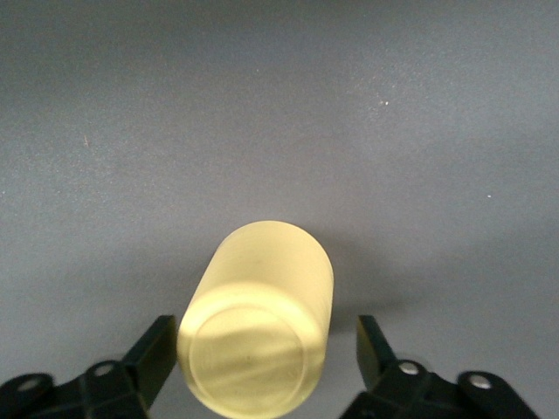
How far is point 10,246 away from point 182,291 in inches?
4.35

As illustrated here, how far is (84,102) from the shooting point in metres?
0.20

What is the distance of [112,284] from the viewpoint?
0.688ft

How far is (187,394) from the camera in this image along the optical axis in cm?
21.8

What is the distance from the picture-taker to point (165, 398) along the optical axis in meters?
0.22

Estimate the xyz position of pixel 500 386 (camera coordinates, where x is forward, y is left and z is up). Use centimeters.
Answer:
(9.6, -6.3, -5.0)

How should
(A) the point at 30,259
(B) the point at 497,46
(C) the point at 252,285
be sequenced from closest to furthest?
(C) the point at 252,285 < (B) the point at 497,46 < (A) the point at 30,259

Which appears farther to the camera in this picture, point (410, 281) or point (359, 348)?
point (410, 281)

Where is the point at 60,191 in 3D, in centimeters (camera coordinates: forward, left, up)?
(20.3, 13.4, 1.2)

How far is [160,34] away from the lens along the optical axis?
191mm

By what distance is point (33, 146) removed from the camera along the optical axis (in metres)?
0.20

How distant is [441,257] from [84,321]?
0.23 m

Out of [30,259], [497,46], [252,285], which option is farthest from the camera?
[30,259]

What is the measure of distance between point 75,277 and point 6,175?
74mm

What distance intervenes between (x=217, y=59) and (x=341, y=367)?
20.1cm

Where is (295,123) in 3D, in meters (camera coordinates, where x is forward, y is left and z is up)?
(0.196, -0.008, 0.051)

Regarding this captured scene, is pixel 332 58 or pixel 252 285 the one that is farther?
pixel 332 58

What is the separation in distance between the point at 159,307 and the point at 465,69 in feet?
0.76

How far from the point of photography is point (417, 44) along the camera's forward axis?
0.620 feet

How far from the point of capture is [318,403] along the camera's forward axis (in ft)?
0.71

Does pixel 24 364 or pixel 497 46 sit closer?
pixel 497 46

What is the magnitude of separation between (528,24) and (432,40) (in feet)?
0.17

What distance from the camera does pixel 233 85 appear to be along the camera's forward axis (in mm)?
194
